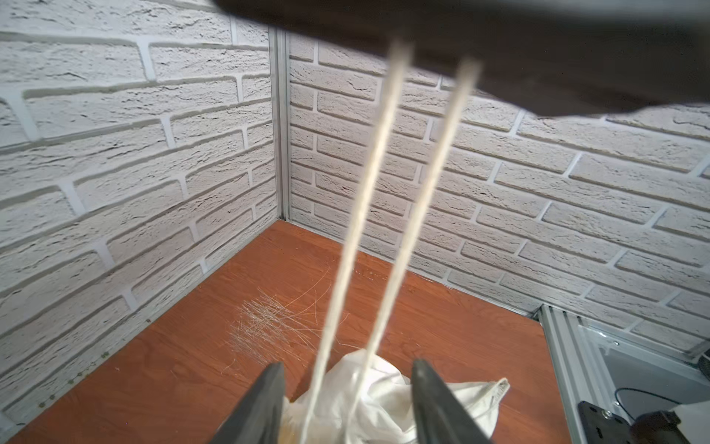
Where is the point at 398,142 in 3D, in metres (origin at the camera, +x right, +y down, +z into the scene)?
(0.106, -0.177, 0.547)

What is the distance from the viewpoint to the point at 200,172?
0.467m

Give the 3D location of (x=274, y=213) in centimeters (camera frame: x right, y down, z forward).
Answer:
(-21.9, -4.2, 72.6)

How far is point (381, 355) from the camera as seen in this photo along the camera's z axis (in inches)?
17.74

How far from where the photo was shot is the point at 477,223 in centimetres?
56.1

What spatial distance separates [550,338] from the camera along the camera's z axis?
51.8cm

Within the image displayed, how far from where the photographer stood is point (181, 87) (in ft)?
1.284

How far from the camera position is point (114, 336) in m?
0.406

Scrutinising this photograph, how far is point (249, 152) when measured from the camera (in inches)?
22.31

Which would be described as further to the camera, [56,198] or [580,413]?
[580,413]

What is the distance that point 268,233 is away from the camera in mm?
679

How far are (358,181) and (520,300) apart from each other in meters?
0.485

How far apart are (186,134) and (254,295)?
1.009 ft

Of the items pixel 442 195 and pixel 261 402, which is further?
pixel 442 195

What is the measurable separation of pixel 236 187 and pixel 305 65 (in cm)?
29.6

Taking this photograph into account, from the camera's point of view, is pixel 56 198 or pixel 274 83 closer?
pixel 56 198

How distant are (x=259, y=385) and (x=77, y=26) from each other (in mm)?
421

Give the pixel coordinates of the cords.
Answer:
(358, 215)
